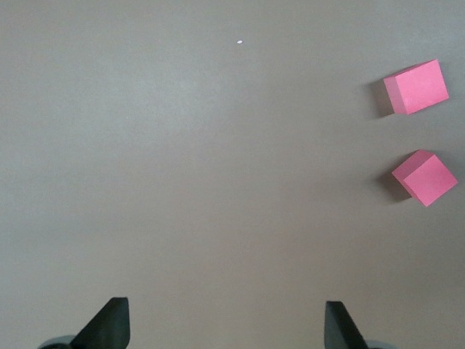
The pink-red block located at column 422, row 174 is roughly 6.4 cm across.
